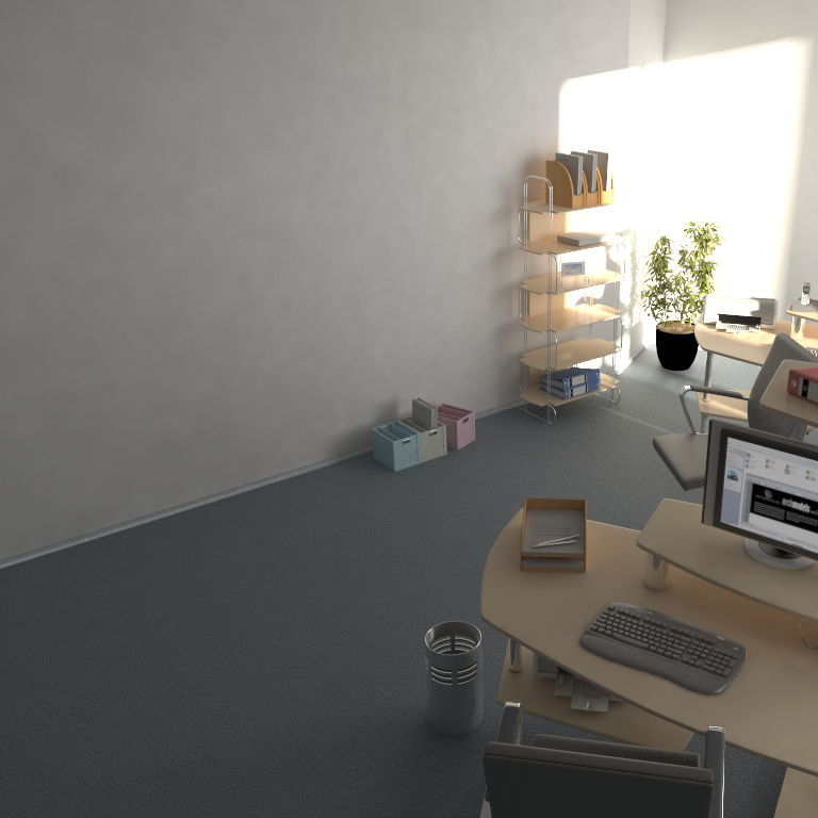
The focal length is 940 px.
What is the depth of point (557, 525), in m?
3.31
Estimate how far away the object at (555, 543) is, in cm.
324.5
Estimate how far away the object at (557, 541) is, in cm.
326.7
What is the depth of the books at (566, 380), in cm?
634.2
